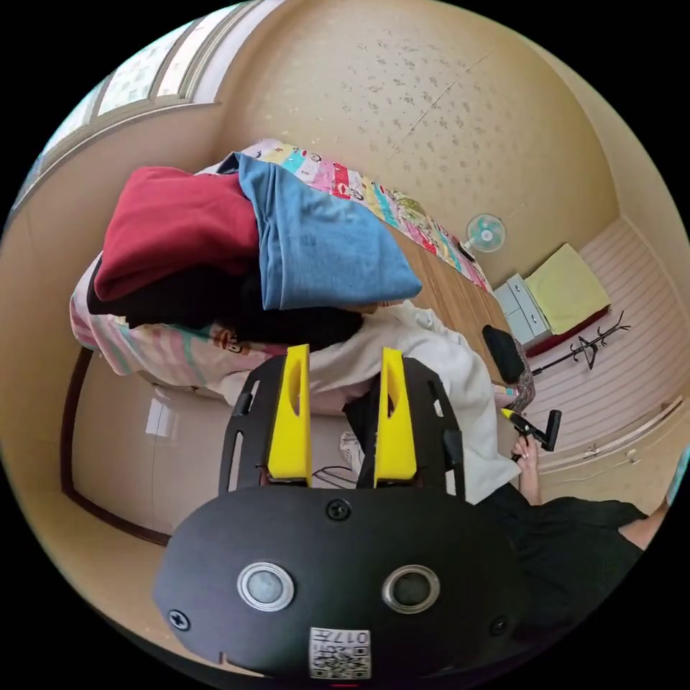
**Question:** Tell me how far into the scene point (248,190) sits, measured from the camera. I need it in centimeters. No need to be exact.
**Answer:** Point (248,190) sits about 34 cm away.

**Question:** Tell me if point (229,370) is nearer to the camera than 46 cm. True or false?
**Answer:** false

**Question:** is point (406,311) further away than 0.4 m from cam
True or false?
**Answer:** true

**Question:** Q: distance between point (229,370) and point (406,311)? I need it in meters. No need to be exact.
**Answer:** They're about 0.84 m apart.

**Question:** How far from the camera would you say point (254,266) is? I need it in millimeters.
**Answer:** Maybe 389 mm.

